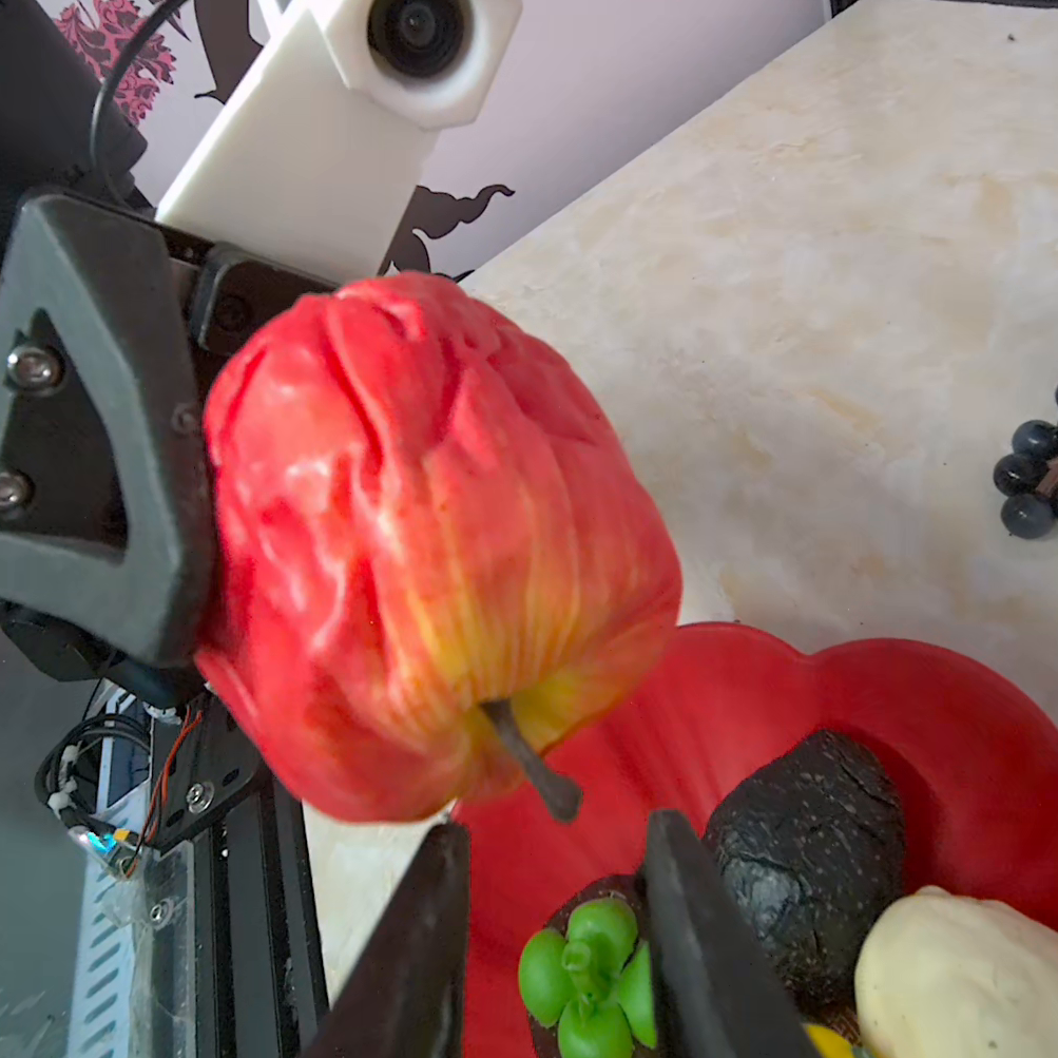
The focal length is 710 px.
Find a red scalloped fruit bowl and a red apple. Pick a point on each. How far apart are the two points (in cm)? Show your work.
Red scalloped fruit bowl: pixel (1014, 837), depth ≈ 21.5 cm
Red apple: pixel (450, 569), depth ≈ 7.3 cm
Offset in the image plane ≈ 17.9 cm
Depth offset = 21.5 - 7.3 = 14.2 cm
Total distance = √(offset in the image plane² + depth offset²) = √(17.9² + 14.2²) = 22.8 cm
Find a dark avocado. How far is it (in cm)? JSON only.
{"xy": [803, 837], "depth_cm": 21.4}
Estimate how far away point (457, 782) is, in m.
0.087
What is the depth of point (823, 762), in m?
0.231
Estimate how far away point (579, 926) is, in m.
0.218
